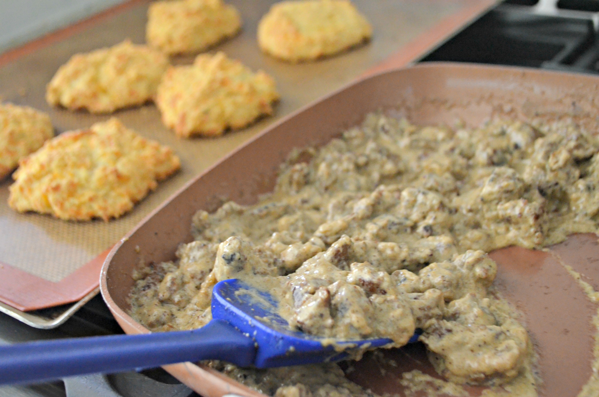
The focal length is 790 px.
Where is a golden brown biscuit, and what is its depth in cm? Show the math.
Position in the image: (91, 173)
Endpoints: (11, 191), (175, 155)
Size in the image = √((175 − 11)² + (191 − 155)²) = 168 px
Actual size ≈ 8.2 cm
Depth = focal length × actual size ÷ size in the image = 790 × 8.2 ÷ 168 = 38.6 cm
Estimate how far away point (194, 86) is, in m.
0.44
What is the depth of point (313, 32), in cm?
50.5
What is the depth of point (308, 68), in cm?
49.8
